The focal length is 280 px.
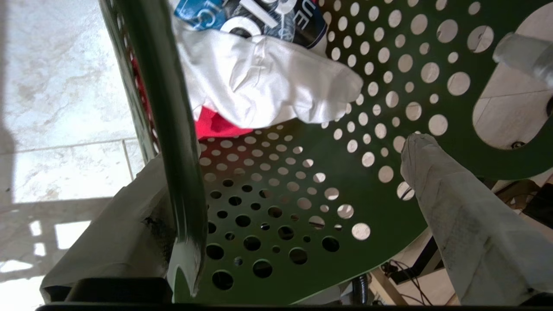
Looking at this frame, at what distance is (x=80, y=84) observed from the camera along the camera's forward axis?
0.398 metres

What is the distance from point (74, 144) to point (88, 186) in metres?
0.084

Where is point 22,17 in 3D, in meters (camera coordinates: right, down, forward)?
(-0.301, -0.166, 0.333)

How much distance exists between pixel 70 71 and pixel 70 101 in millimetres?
45

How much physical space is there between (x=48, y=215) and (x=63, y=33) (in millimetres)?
308

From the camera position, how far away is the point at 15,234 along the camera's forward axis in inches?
18.49

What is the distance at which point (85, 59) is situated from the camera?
0.385 meters

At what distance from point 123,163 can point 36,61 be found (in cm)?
19.5

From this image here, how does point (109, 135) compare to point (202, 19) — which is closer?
point (202, 19)

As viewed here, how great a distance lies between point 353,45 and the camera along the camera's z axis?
297mm

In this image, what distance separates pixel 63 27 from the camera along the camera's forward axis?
355 millimetres

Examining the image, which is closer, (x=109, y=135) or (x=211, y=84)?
(x=211, y=84)

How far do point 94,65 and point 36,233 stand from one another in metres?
0.323

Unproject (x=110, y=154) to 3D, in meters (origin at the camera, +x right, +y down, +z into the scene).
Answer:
(-0.283, -0.004, 0.477)

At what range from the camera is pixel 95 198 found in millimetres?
498

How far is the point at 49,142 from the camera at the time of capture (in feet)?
1.388

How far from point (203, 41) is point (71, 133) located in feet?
0.932

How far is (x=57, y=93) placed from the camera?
1.285ft

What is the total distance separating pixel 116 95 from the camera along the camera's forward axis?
42.7cm

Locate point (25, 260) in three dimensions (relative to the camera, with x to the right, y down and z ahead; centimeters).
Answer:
(-45.2, 18.8, 50.1)
